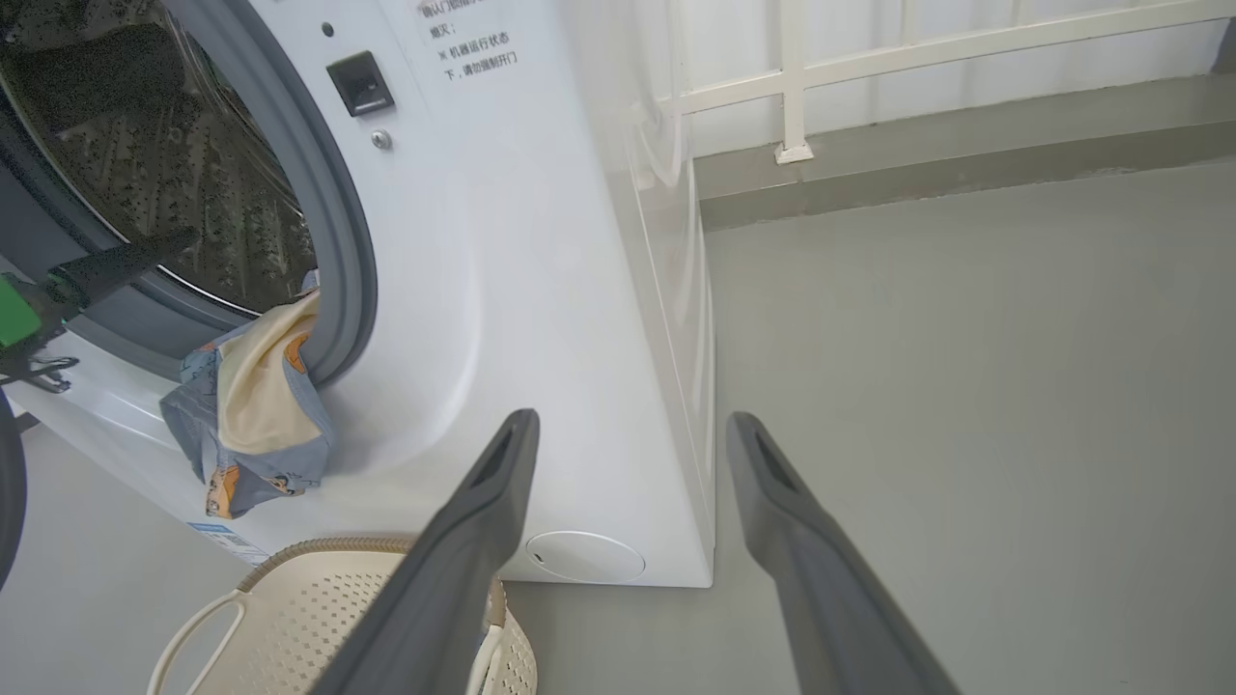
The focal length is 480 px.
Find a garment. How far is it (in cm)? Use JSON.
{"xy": [246, 418], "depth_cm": 31.1}
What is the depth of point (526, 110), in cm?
17.4
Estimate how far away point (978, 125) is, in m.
0.888
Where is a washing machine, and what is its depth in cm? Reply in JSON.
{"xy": [413, 151], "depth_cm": 20.9}
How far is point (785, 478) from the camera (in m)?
0.083
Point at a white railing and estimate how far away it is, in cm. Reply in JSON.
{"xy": [1031, 32], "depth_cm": 76.2}
